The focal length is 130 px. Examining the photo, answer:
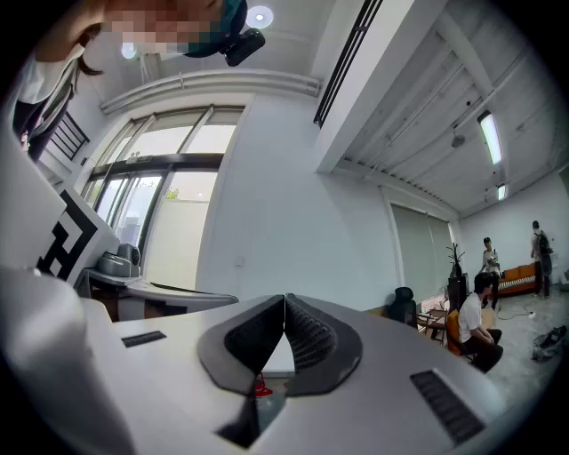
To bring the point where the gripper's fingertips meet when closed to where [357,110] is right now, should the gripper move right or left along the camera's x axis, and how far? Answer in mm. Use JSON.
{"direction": "right", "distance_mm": 595}

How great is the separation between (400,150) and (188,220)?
9.176 feet

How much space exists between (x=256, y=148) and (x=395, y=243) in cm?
222.3

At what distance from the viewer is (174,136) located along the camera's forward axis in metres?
1.769

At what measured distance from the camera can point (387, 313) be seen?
118.8 centimetres

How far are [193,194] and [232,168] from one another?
1.983 feet

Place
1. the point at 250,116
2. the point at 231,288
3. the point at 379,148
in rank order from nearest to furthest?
the point at 231,288, the point at 379,148, the point at 250,116

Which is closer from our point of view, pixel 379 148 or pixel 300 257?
pixel 300 257

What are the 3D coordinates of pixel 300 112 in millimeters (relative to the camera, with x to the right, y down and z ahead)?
(275, -2173, 2080)

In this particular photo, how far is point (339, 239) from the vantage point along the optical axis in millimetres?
1372

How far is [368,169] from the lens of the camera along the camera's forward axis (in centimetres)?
170.8

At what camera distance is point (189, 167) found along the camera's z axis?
1.580 meters

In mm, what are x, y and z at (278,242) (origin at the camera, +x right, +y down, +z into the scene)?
(-71, 142, 1231)

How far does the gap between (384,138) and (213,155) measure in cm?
224.7

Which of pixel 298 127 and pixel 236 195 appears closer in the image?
pixel 236 195

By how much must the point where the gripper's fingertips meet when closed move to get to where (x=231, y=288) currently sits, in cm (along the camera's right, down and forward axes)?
(-45.3, 46.5, 91.6)

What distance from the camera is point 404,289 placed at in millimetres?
1197

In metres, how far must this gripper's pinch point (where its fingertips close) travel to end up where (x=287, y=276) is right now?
1.108

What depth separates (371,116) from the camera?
102.9 cm

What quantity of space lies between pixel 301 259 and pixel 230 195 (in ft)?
3.099

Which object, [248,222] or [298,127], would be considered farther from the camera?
[298,127]

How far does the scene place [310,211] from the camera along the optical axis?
1.407 m

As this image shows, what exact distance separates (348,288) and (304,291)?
470mm

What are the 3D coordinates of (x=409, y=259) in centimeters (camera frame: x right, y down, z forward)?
(205.2, 55.4, 173.9)

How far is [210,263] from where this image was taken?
1049 mm

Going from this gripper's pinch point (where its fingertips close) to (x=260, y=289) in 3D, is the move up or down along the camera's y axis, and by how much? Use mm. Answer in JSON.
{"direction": "down", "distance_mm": 478}

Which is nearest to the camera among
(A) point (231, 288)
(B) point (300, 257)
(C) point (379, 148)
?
(A) point (231, 288)
